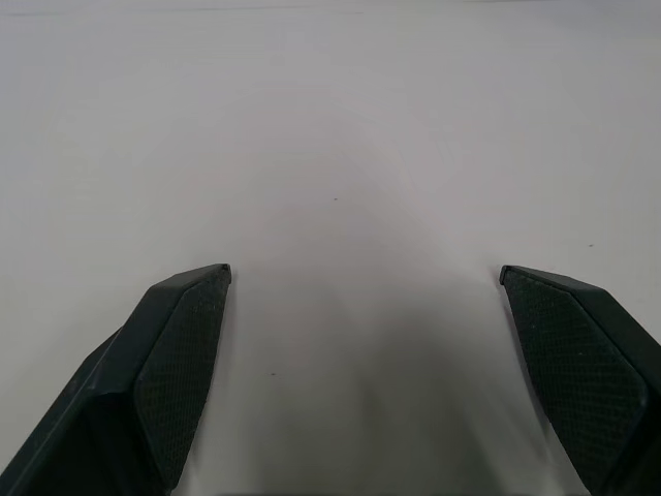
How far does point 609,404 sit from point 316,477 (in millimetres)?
52

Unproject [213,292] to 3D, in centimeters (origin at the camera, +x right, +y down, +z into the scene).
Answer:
(-2.4, 0.9, 8.3)

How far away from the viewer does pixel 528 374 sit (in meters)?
0.090

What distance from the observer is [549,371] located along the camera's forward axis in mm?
77

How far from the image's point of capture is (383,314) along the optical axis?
3.91 inches

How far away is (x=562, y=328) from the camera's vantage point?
0.075m

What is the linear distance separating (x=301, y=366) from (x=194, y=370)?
25 mm

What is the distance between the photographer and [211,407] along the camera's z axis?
0.086m

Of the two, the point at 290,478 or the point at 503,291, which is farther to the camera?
the point at 503,291

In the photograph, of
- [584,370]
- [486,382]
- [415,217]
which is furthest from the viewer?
[415,217]

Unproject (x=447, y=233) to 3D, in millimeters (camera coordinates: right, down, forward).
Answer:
(33, -5, 114)

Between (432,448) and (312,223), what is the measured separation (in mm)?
64

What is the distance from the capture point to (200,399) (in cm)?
7.5

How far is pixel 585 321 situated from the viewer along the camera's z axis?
2.67 inches

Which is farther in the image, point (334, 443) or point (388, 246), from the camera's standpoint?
point (388, 246)

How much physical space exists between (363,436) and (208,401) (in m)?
0.033

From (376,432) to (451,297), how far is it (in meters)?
0.038

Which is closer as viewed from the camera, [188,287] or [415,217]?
[188,287]

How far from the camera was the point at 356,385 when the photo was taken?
0.089m

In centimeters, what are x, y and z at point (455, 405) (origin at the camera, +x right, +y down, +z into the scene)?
(2.7, 3.3, 8.6)

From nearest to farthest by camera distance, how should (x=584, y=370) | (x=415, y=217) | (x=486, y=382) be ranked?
(x=584, y=370)
(x=486, y=382)
(x=415, y=217)

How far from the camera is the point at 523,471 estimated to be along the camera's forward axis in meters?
0.080
